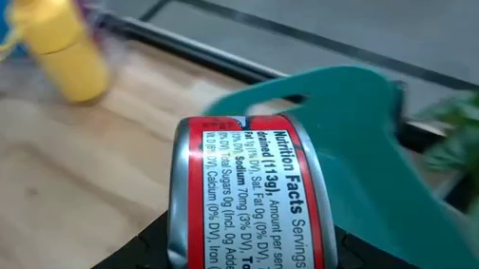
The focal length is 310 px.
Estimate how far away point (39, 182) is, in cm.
39.3
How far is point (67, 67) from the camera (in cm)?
38.7
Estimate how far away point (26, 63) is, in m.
0.50
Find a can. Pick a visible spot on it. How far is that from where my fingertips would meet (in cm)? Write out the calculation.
Where the fingertips would meet: at (240, 214), depth ≈ 10.9 cm
Can: at (252, 247), depth ≈ 5.9 cm
Ahead = object depth − fingertip depth = 5.9 − 10.9 = -5.0 cm
Right of the fingertips ≈ -0.2 cm
Down from the fingertips ≈ -0.2 cm
Total distance = √(ahead² + right² + down²) = √((-5.0)² + (-0.2)² + (-0.2)²) = 5.0 cm
